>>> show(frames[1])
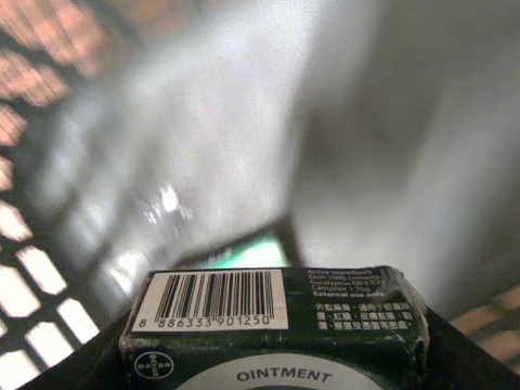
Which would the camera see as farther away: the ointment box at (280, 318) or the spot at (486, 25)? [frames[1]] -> spot at (486, 25)
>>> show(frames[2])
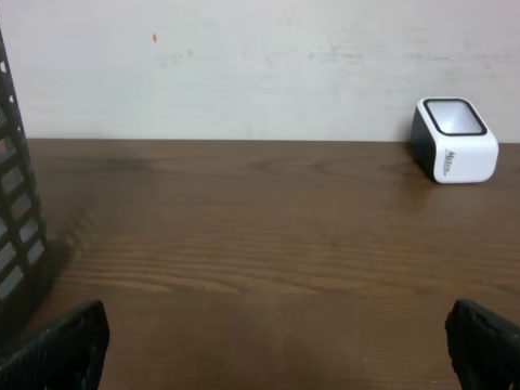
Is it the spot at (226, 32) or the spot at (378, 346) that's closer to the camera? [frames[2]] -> spot at (378, 346)
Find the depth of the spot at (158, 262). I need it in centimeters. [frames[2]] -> 36.5
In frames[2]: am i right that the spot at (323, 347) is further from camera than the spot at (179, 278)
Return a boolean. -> false
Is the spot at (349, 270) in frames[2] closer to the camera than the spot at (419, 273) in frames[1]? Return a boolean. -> false
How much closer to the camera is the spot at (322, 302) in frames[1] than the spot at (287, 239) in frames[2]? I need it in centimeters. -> 31.5
